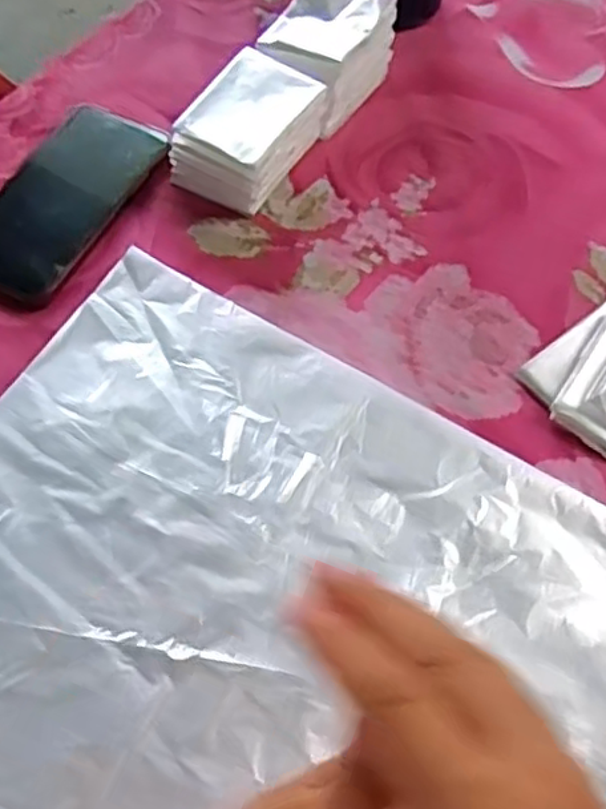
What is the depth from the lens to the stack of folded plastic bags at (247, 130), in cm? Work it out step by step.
Edge pixels: (295, 69), (191, 193)
True size parallel to the image plane ≈ 10.4 cm
Size in the image = √((295 - 191)² + (193 - 69)²) = 162 px
Focal length ≈ 770 px
Depth = focal length × true size / size in the image = 770 × 10.4 / 162 = 49.4 cm
